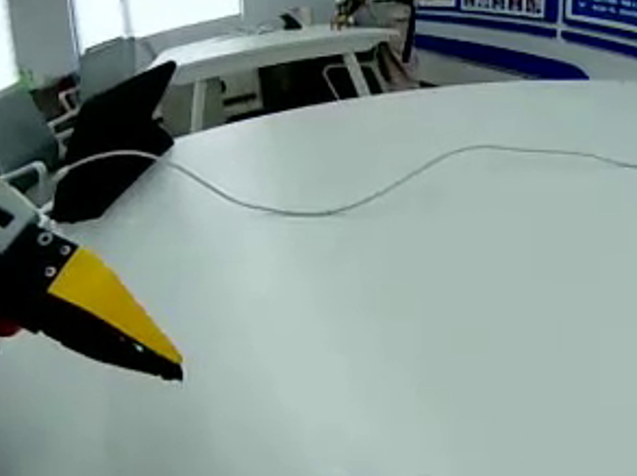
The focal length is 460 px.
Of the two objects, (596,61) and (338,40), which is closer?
(338,40)

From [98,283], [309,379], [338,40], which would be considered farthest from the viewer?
[338,40]

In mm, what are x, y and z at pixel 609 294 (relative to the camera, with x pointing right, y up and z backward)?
(172, -31, -231)

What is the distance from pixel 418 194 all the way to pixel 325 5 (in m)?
4.64

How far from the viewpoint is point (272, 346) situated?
0.24 metres

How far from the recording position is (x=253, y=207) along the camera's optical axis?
382 millimetres

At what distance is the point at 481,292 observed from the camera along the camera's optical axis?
0.826ft

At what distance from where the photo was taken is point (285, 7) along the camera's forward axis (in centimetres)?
427.4

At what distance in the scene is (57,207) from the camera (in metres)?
0.44

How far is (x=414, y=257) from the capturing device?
293 mm

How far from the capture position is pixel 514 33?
282.5 centimetres

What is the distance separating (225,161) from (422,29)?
4.09 m

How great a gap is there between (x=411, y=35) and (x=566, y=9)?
100.3 centimetres

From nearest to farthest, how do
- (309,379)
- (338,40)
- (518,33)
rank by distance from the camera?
(309,379) → (338,40) → (518,33)

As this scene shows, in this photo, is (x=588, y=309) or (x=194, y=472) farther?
(x=588, y=309)

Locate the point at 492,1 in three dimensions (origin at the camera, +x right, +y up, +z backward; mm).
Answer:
(1182, 1834, -2939)

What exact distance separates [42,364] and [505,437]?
0.912ft

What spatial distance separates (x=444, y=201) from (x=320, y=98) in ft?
7.42

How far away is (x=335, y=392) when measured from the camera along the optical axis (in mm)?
204

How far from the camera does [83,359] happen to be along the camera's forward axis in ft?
0.83

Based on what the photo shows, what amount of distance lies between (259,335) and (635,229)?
0.29 metres

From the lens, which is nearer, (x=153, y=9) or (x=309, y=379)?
(x=309, y=379)

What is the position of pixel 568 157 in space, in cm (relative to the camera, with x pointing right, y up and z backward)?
(25.8, 9.3, -42.8)
